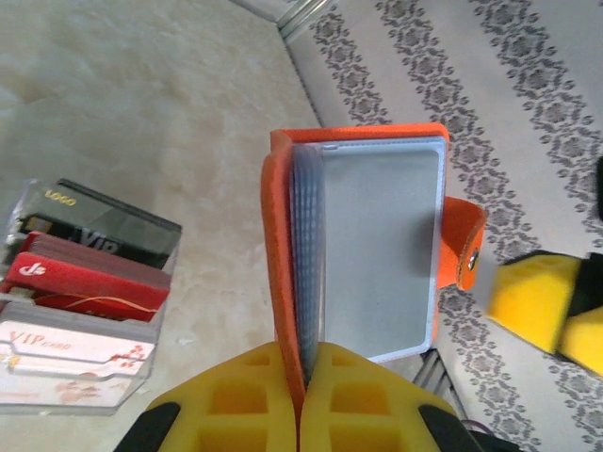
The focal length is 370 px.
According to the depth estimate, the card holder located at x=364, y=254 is 14.1 cm from the camera.
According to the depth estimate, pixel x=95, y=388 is 23.4 cm from the camera.
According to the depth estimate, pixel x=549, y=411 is 62.5 cm from the camera.
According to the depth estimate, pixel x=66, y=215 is 22.1 cm from the camera.
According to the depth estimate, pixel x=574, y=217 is 57.3 cm from the camera.
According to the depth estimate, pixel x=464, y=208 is 14.8 cm from the camera.
